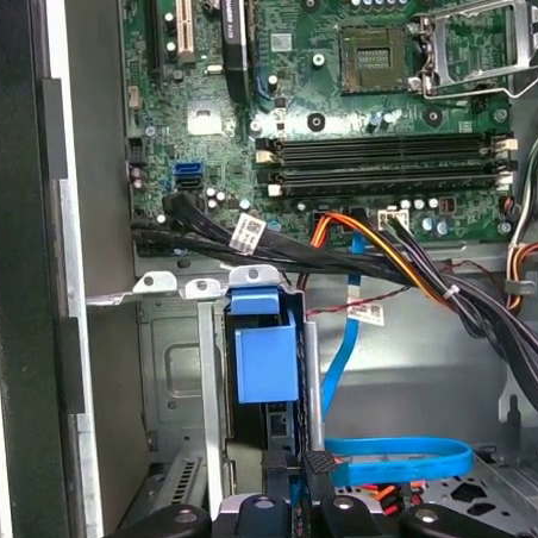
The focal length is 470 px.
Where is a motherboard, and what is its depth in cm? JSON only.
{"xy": [285, 112], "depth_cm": 30.2}
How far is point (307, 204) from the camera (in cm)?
30.0
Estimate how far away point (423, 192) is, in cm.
30.1
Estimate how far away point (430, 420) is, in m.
0.329
